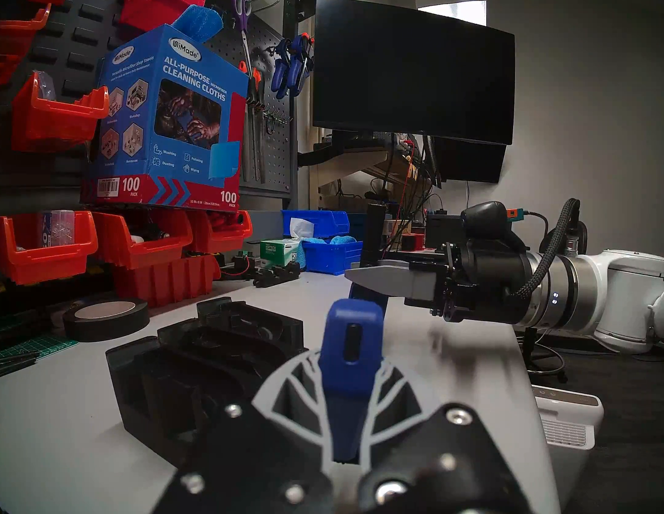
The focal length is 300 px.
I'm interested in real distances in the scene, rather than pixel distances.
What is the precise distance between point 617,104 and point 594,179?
67.3 centimetres

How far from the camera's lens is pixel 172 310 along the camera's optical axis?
0.449 metres

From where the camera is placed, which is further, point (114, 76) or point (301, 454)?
point (114, 76)

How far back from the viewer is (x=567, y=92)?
78.00 inches

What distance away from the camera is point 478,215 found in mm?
267

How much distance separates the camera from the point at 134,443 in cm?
16.7

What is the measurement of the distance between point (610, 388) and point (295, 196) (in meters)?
2.121

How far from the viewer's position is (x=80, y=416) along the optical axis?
185mm

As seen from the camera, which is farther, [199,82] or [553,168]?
[553,168]

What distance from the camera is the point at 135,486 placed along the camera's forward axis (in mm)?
133

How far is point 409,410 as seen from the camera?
0.085 m

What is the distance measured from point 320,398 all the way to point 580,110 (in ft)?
9.696

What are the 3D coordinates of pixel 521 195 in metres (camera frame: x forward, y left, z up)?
(2.219, -1.507, 0.500)

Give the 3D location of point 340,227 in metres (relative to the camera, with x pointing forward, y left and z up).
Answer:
(0.883, -0.025, 0.088)

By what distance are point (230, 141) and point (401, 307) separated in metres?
0.384

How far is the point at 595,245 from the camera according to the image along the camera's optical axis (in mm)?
2015

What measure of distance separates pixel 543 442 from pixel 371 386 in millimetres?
155

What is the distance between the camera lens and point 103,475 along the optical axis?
13.5 cm

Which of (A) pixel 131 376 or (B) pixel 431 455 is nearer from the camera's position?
(B) pixel 431 455

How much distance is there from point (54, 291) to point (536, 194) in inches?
109.21

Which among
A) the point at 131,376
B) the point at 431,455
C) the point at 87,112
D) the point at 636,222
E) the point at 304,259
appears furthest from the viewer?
the point at 636,222

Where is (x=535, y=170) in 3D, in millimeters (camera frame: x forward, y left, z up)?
(2156, -1599, 695)

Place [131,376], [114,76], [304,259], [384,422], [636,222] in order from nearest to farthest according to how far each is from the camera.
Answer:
[384,422]
[131,376]
[114,76]
[304,259]
[636,222]
